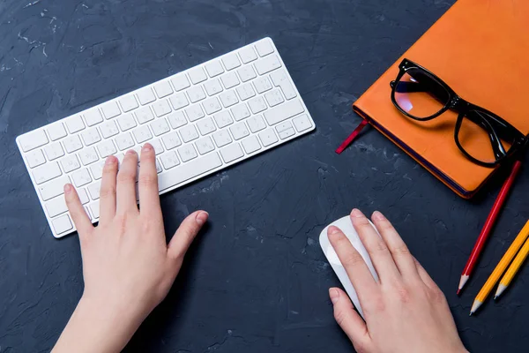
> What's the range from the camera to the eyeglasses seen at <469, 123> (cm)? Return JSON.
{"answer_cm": 81.9}
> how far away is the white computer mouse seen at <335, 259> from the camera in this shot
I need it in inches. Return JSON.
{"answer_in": 31.8}
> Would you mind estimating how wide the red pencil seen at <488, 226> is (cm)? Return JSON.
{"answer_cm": 0.6}
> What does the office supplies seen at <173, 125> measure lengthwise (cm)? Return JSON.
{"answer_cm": 28.6}
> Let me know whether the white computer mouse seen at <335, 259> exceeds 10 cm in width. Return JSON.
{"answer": false}
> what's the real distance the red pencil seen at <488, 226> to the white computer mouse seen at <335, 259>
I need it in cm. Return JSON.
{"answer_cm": 15.8}
